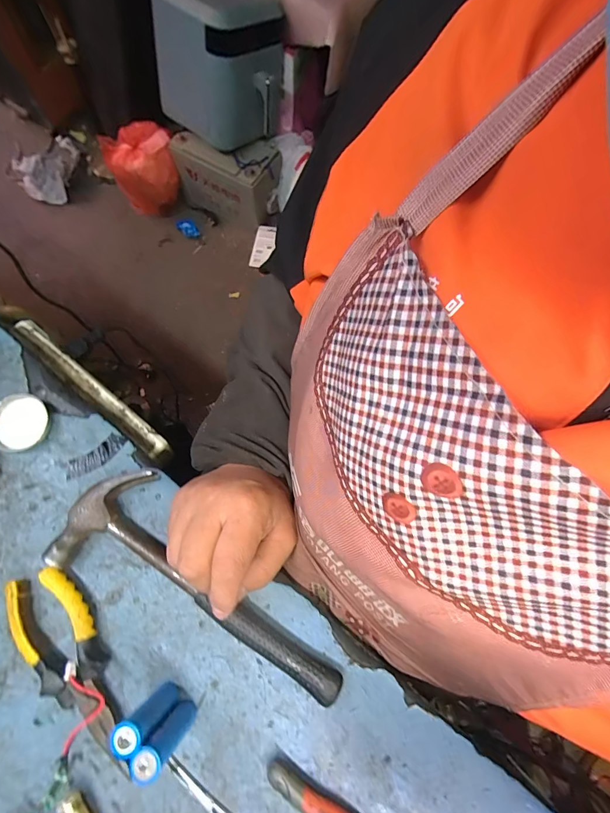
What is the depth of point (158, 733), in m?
0.244
